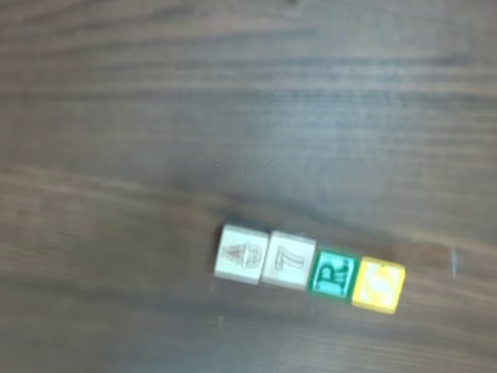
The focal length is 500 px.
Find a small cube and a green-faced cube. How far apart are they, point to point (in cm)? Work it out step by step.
Small cube: at (243, 243), depth ~ 31.2 cm
Green-faced cube: at (335, 266), depth ~ 31.9 cm
Gap across the image ~ 6.0 cm
Depth gap = 31.9 - 31.2 = 0.7 cm
Distance = sqrt(gap across the image**2 + depth gap**2) = sqrt(6.0**2 + 0.7**2) = 6.0 cm
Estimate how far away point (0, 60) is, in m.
0.315
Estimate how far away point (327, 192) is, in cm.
34.3
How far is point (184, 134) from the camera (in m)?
0.330
